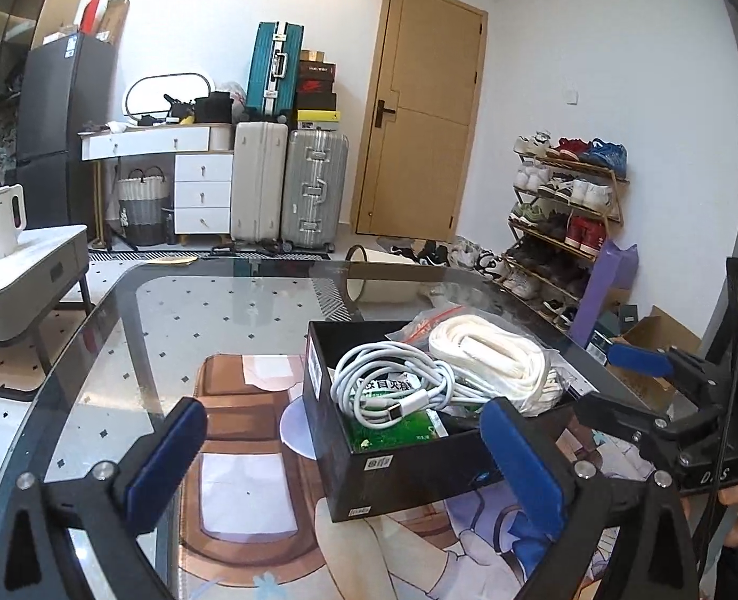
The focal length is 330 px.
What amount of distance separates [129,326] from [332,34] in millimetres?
2363

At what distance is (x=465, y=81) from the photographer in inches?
84.05

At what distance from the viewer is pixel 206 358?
27.6cm

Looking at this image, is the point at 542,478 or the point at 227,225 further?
the point at 227,225

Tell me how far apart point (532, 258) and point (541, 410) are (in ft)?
5.746

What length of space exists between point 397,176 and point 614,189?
5.242 feet

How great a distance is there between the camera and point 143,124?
1.350 meters

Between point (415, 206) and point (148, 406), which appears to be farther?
point (415, 206)

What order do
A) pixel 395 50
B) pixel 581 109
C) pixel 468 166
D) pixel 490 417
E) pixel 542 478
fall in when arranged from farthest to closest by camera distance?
pixel 468 166
pixel 395 50
pixel 581 109
pixel 490 417
pixel 542 478

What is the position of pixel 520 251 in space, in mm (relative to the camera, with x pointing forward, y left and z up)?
(1789, -904, 287)

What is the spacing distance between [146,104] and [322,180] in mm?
1345

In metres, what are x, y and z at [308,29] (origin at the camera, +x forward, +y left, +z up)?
(1.654, 0.373, 1.870)

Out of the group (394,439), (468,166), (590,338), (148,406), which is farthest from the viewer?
(468,166)

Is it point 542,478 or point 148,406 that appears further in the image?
point 148,406

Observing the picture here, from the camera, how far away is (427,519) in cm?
17.3

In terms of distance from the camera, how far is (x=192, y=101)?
1.472 metres

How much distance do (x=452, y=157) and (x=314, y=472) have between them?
2.661 m

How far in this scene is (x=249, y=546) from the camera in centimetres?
13.4

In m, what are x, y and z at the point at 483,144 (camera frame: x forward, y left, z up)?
(2.298, -0.928, 1.231)

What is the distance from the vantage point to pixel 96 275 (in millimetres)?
1233

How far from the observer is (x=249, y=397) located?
0.245 meters

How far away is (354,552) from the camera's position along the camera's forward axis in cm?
14.6

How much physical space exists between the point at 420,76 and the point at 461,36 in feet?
1.880
